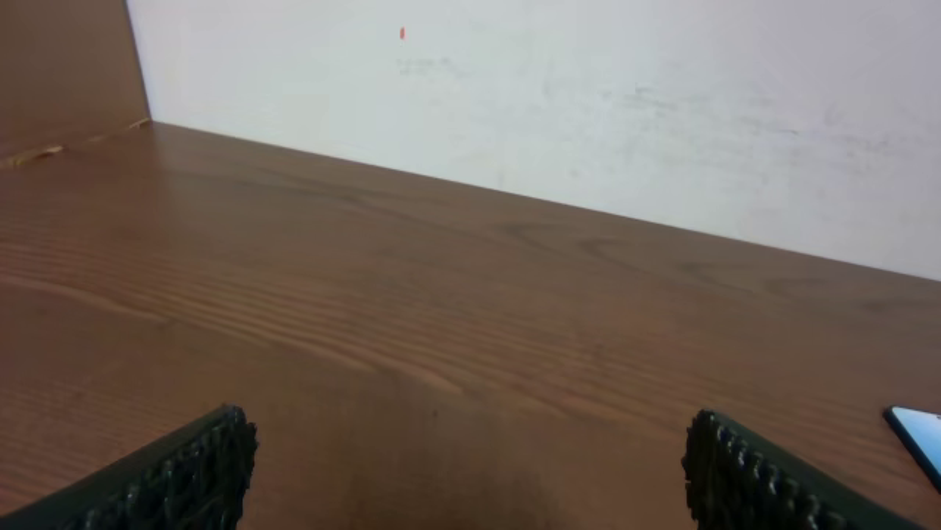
**For alignment with the phone at (916, 424), would you move the gripper left or right?**
right

**Along the direction of approach, how far does the phone at (916, 424) lie ahead of the tips?**
19.1cm

